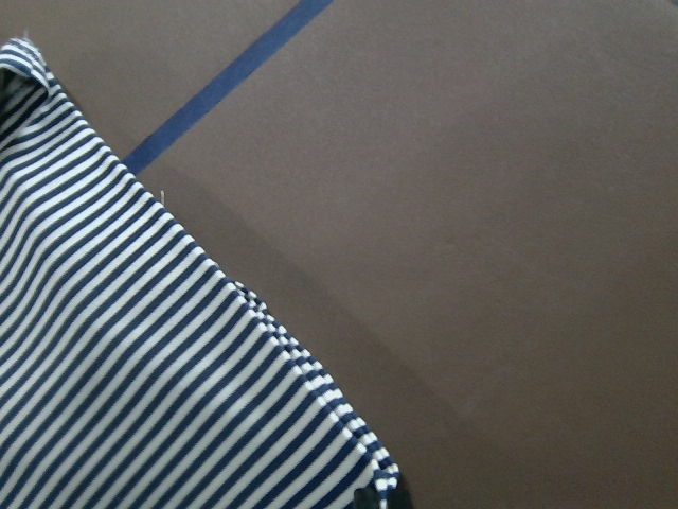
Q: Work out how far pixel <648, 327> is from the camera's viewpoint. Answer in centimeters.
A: 16.8 cm.
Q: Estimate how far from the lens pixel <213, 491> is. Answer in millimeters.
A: 171 mm.
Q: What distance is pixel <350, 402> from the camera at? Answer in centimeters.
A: 17.9 cm.
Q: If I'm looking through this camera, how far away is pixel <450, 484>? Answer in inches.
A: 6.7 in.
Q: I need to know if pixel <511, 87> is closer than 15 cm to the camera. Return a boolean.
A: False
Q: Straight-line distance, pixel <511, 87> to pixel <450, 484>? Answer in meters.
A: 0.148 m.
